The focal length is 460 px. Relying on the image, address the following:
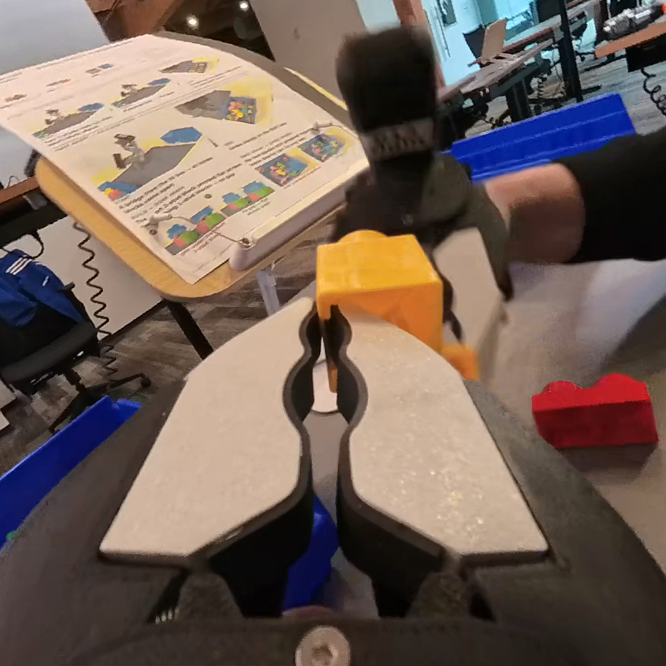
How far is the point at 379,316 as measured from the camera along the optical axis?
11.7 centimetres

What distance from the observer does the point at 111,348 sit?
4215 millimetres

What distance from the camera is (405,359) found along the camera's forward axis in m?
0.10

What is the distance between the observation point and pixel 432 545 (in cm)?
6.4

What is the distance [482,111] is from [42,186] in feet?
12.13

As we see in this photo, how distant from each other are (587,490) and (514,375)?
32.3cm

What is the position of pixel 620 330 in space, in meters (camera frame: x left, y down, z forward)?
(-0.230, -0.002, 0.367)

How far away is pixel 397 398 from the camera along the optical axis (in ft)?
0.29

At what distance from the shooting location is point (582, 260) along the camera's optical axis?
0.37 meters

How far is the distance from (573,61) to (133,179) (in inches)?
165.31

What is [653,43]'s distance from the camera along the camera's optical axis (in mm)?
1527

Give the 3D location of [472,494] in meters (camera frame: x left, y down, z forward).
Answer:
(-0.022, 0.025, 0.071)

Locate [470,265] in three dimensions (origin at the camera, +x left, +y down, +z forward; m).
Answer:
(-0.071, -0.035, 0.237)

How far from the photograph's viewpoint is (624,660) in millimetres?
52

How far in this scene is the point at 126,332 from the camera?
4503 mm
